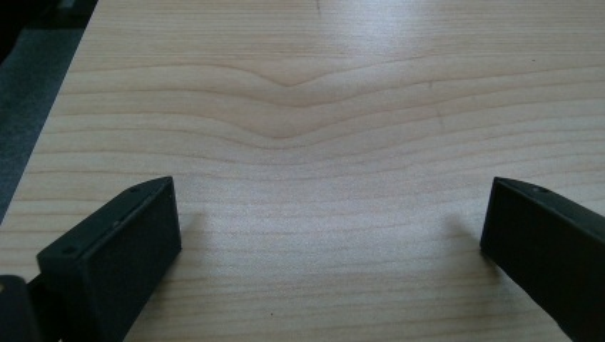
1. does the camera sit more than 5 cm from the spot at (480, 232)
yes
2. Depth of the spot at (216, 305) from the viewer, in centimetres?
It's about 9.0 cm away.
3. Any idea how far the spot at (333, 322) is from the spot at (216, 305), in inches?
Close to 1.3 in.
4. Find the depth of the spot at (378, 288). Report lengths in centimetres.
9.2 cm, roughly.
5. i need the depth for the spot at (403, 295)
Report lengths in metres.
It's about 0.091 m away.
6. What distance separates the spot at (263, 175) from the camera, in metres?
Maybe 0.108 m.
